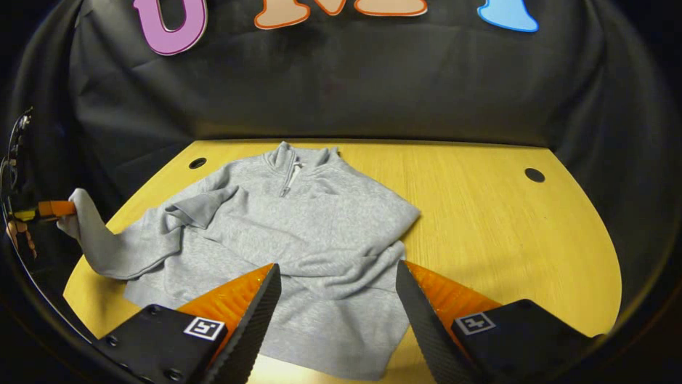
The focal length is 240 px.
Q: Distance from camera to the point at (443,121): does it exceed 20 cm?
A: Yes
